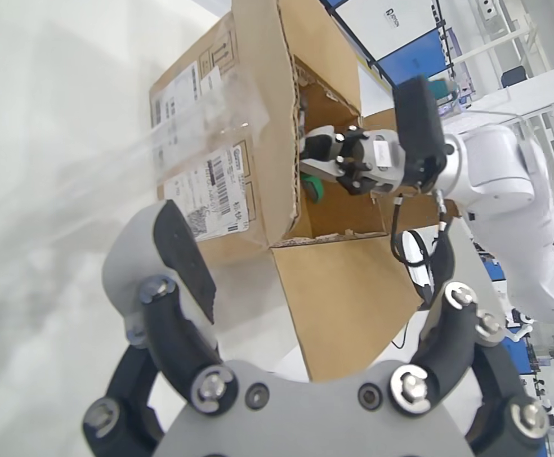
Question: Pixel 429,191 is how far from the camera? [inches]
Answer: 11.7 inches

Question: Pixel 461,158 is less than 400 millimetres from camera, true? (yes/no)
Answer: yes

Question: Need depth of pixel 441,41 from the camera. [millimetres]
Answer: 3188 millimetres

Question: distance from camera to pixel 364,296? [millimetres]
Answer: 297 millimetres

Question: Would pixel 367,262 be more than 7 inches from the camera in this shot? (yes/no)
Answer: yes

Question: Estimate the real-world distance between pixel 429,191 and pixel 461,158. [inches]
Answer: 2.0 inches

